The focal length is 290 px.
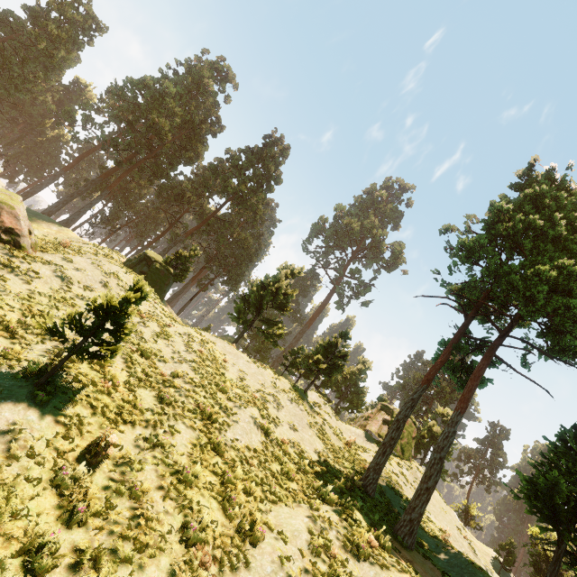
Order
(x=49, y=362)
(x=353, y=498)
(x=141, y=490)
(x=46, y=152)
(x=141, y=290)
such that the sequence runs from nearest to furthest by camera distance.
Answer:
(x=141, y=490), (x=141, y=290), (x=49, y=362), (x=353, y=498), (x=46, y=152)

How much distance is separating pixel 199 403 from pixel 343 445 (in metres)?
11.5

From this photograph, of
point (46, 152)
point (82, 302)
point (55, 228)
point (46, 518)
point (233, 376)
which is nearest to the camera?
point (46, 518)

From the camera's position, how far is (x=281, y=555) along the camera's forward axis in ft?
22.7

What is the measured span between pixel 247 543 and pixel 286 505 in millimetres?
2452

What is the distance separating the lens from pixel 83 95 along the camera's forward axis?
66500mm

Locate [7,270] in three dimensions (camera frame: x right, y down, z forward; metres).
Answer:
(-12.25, -0.77, 12.59)

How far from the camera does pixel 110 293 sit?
8.18m

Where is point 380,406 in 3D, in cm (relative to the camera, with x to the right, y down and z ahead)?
(897, 1142, 2800)

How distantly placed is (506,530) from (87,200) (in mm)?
136391

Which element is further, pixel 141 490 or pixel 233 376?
pixel 233 376

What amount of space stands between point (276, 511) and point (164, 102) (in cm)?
5517

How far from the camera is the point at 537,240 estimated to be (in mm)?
17688

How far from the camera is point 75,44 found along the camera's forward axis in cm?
4784

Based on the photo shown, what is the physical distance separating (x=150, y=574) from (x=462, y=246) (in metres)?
18.6

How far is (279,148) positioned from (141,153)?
2062cm

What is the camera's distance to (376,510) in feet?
41.7

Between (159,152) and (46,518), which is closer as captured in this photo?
(46,518)

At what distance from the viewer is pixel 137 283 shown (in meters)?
8.48

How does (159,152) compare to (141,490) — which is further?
(159,152)

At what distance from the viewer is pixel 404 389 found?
172ft

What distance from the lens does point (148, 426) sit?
8.85m

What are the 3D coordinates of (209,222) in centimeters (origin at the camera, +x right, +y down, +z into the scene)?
(-1216, -1021, 4447)
